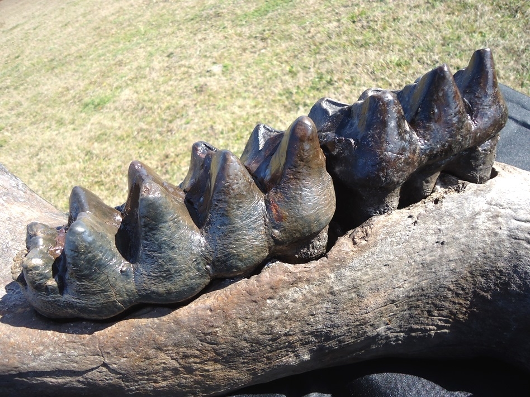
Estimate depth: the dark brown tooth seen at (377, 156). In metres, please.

around 0.371 m

